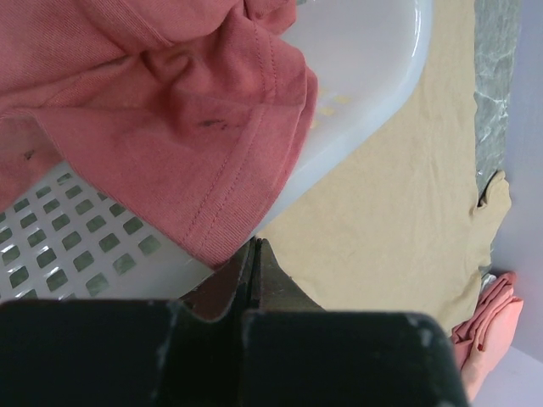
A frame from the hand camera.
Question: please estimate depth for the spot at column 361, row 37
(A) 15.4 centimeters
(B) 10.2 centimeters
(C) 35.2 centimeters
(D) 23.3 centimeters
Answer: (A)

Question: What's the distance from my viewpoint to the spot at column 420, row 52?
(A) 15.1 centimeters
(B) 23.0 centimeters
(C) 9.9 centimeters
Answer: (A)

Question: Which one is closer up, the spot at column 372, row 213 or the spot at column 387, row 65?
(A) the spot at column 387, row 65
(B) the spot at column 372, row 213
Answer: (A)

